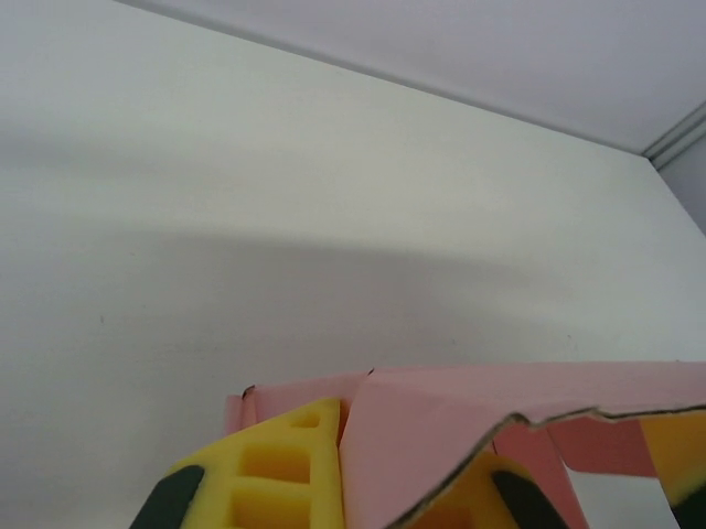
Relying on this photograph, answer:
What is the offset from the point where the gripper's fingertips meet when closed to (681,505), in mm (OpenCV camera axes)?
(78, 23, 10)

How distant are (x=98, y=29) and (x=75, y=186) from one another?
145mm

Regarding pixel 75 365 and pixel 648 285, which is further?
pixel 648 285

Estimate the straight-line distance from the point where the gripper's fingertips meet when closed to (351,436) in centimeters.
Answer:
2.0

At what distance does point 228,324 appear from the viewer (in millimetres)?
217

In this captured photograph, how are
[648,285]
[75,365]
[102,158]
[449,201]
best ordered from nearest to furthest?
[75,365] → [102,158] → [449,201] → [648,285]

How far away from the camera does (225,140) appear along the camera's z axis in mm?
287

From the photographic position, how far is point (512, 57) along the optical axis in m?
0.478

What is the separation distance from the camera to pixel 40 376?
171 mm

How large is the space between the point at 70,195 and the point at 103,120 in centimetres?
6.1

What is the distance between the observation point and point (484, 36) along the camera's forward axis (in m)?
0.450

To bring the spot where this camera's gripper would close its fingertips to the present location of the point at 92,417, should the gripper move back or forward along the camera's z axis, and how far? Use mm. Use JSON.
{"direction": "forward", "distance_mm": 78}

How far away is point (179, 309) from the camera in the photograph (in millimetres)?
210

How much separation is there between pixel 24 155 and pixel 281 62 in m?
0.217

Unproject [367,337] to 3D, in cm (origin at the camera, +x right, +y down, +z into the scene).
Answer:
(1.1, 4.2, 24.9)

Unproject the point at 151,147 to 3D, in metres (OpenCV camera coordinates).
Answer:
(-0.119, -0.070, 0.258)

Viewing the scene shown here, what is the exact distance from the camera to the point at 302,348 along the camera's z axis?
0.744 feet

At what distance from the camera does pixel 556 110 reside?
560 millimetres

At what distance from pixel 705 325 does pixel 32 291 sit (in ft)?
1.796

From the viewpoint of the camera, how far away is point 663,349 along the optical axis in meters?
0.369

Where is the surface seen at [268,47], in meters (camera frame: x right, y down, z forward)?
(-0.069, -0.186, 0.369)

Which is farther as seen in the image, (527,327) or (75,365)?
(527,327)

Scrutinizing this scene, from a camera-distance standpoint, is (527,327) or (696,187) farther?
(696,187)

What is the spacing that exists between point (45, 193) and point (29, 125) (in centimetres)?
4.8

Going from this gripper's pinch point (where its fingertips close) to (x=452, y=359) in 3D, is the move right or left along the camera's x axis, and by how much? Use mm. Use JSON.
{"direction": "right", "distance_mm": 62}

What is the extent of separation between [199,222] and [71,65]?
0.136m

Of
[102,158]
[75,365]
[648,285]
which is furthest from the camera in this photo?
[648,285]
